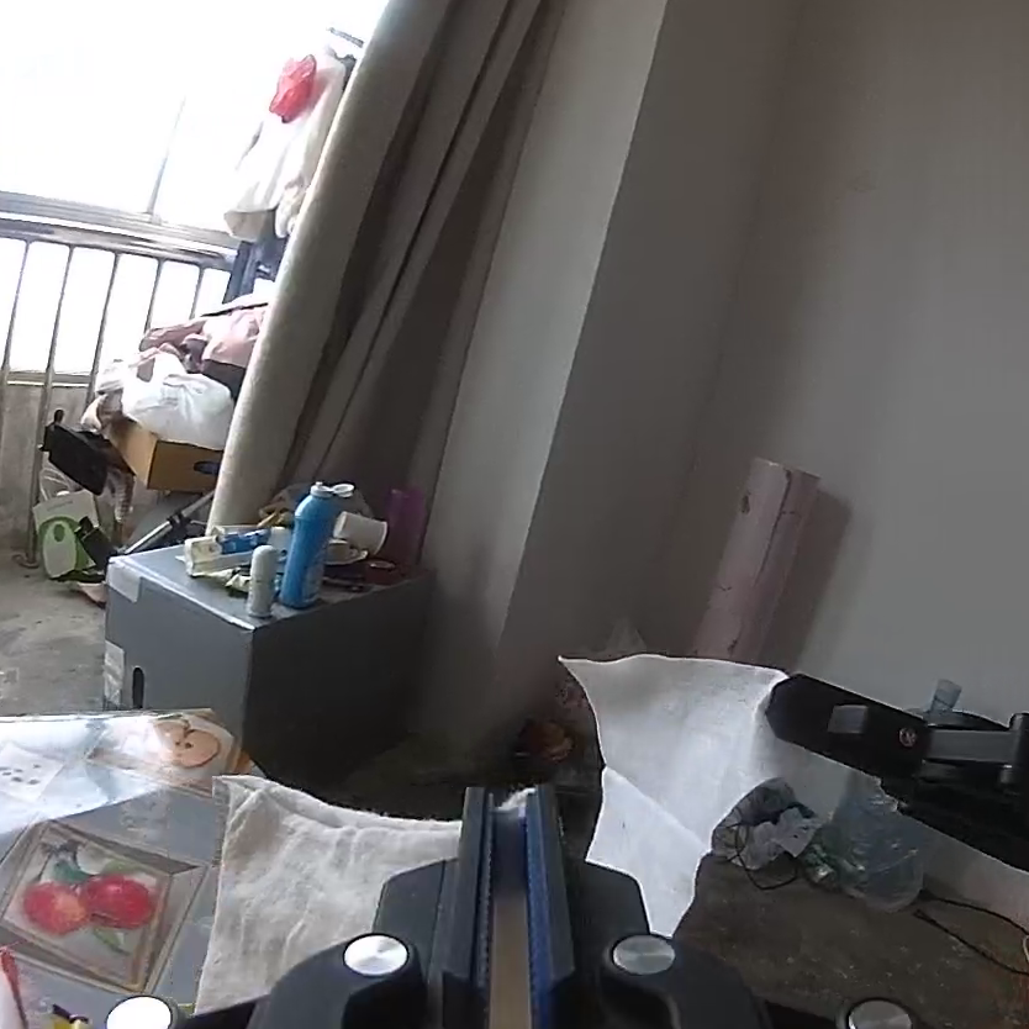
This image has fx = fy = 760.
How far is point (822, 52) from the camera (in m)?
1.503
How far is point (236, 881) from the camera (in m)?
0.184
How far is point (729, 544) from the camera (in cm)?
168.9
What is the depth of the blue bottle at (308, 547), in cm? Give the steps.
Physical span: about 20.5 cm
Edges: (289, 607), (330, 485)
Apparent span = sqrt((330 - 289)^2 + (607 - 485)^2) = 129 px
Depth = focal length * physical span / apparent span = 760 * 20.5 / 129 = 120.8 cm
